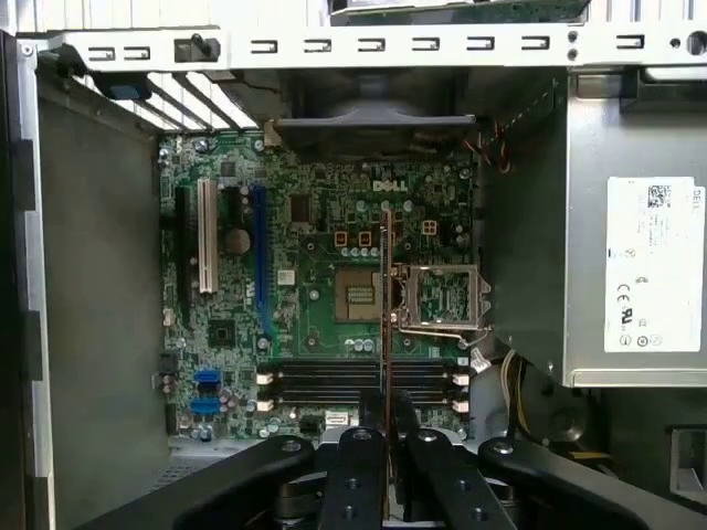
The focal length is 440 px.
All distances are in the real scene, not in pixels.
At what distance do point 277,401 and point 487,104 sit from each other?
25.9 cm

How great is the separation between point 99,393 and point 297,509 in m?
0.22

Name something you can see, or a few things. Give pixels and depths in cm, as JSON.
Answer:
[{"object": "motherboard", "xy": [320, 266], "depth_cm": 34.2}]

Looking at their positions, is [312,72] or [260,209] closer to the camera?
[312,72]

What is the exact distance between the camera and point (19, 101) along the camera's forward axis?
187 mm

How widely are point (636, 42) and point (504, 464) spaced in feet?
0.56

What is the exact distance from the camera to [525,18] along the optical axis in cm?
27.3

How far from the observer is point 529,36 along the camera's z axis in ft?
0.57

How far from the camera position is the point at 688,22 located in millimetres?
171

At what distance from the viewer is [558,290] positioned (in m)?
0.20

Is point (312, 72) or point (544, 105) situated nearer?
point (312, 72)

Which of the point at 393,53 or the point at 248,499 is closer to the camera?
the point at 248,499

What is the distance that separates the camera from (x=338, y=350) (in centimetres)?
34.5

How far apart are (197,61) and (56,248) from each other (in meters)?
0.14

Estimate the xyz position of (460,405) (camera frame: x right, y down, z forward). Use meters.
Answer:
(0.079, 0.102, 0.325)

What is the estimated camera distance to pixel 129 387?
12.04 inches

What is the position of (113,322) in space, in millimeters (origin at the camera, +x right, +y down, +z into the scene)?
(-160, 36, 288)

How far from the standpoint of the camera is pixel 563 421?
35.2cm
